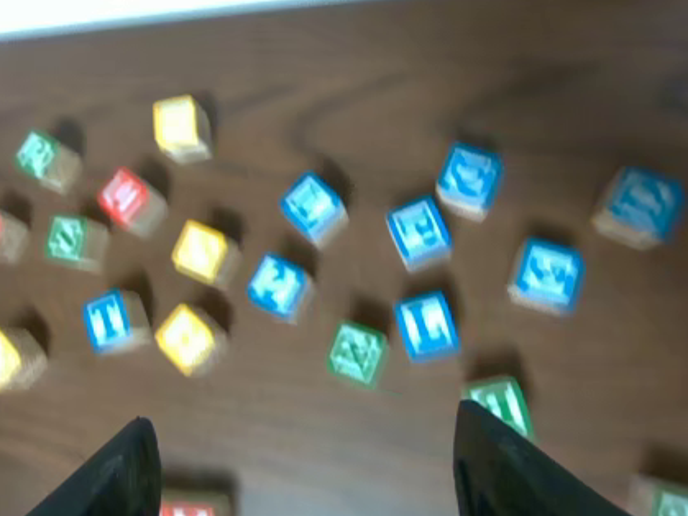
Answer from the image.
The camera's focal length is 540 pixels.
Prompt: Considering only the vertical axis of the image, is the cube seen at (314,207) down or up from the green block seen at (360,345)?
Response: Up

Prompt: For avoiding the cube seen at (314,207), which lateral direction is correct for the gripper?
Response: Left

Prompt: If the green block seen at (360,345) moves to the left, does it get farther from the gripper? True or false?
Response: False

